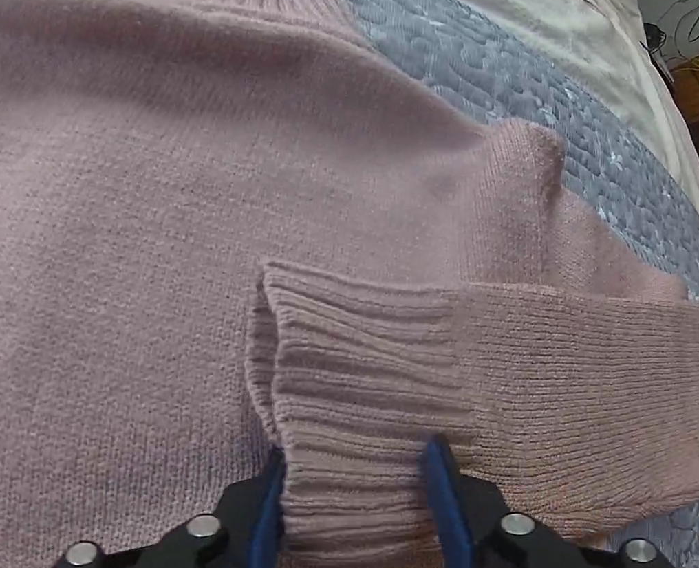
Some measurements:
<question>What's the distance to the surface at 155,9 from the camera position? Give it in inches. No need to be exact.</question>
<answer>5 inches</answer>
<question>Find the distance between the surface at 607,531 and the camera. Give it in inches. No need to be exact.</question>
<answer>5 inches</answer>
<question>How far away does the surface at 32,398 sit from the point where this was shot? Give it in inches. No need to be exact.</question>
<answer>3 inches</answer>
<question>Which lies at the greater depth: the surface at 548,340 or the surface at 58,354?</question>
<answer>the surface at 548,340</answer>
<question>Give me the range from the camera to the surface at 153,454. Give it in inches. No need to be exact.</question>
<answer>4 inches</answer>
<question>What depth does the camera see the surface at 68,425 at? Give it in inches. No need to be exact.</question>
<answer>3 inches</answer>
